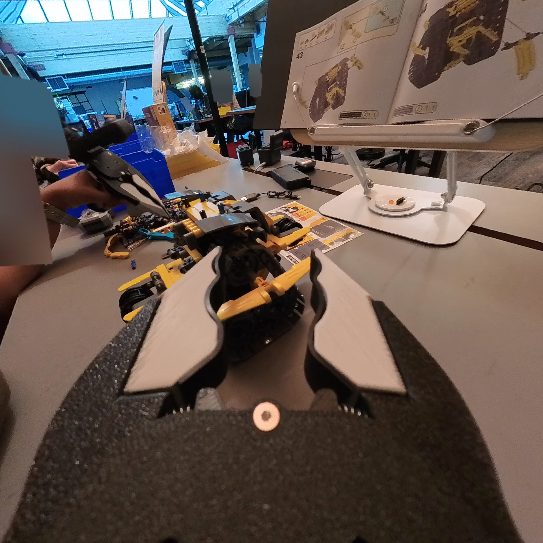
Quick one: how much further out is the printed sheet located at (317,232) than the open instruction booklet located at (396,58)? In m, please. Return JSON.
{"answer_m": 0.132}

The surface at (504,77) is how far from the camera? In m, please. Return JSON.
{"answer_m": 0.195}

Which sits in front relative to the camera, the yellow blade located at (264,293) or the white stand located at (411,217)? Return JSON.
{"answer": "yellow blade"}

